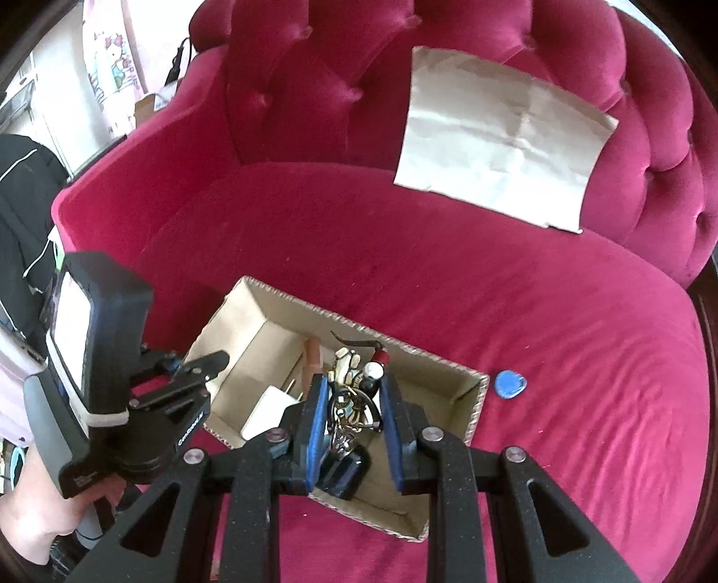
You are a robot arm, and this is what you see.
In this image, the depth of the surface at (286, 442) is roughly 0.076 m.
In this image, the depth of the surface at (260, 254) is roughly 0.343 m.
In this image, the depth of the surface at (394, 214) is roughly 0.365 m.
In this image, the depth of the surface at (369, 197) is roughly 0.391 m.
